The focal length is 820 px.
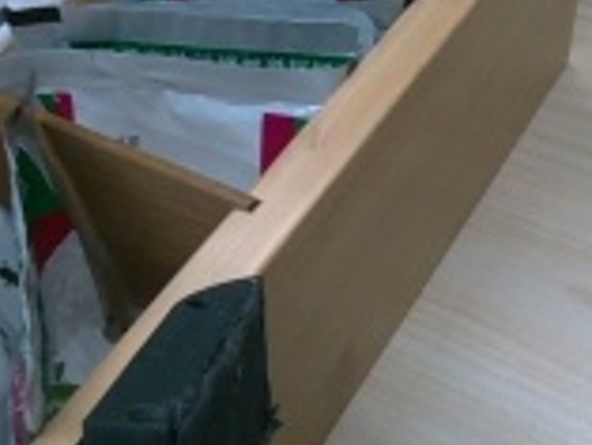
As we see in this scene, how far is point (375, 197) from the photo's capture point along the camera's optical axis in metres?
0.170

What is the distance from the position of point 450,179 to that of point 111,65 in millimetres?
85

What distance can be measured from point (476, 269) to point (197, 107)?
9.1 centimetres

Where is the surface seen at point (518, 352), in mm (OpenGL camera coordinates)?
(57, -33, -204)

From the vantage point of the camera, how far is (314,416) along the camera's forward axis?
184 millimetres

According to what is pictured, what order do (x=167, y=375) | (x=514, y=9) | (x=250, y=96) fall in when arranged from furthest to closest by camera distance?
(x=514, y=9)
(x=250, y=96)
(x=167, y=375)

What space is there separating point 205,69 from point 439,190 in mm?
67

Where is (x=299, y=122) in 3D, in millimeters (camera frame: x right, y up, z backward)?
(1, 20, -168)

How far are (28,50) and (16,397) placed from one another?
0.233ft

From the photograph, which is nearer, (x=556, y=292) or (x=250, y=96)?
(x=250, y=96)

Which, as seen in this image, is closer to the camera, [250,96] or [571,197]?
[250,96]

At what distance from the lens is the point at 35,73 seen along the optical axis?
0.598 ft

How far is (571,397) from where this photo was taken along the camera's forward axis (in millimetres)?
193

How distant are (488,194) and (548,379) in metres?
0.064

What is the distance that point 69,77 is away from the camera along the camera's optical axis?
7.18 inches

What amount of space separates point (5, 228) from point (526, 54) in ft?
0.462

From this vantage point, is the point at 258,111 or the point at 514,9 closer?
the point at 258,111

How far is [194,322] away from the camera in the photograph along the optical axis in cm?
8.7

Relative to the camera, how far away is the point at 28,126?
16.8 centimetres

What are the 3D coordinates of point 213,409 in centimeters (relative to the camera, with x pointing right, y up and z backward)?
(-0.7, -1.7, -7.7)

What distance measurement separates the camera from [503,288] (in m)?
0.217

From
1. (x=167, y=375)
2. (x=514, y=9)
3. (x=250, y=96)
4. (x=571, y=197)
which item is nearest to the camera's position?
(x=167, y=375)

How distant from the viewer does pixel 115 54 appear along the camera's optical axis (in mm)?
176
